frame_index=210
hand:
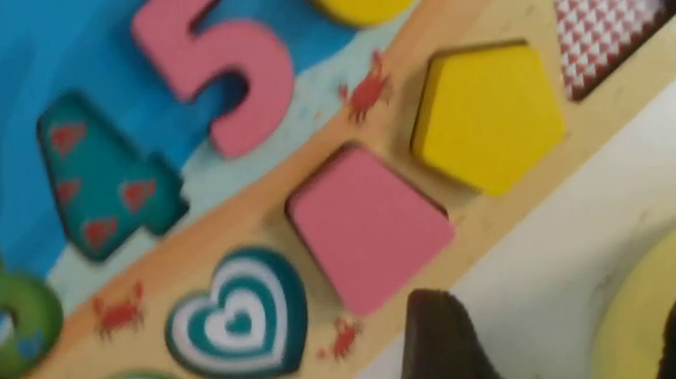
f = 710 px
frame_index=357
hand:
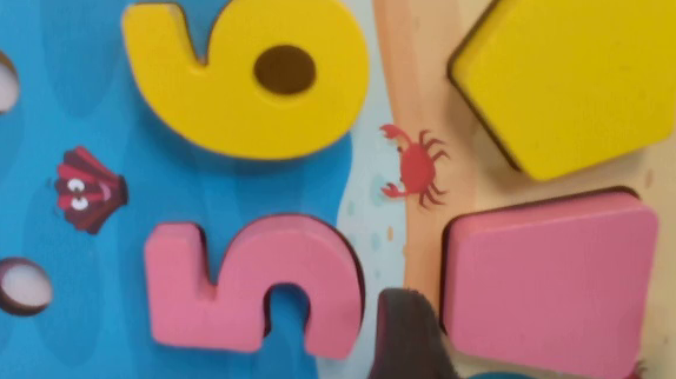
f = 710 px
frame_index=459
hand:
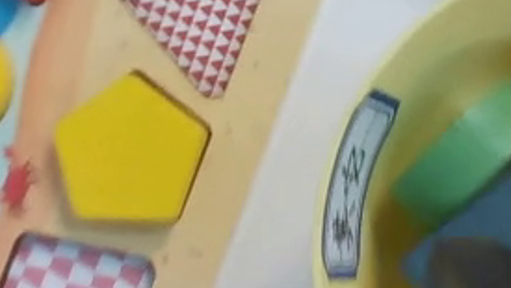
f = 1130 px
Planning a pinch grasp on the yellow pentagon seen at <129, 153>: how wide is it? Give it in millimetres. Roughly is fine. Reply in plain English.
I'd put it at 34 mm.
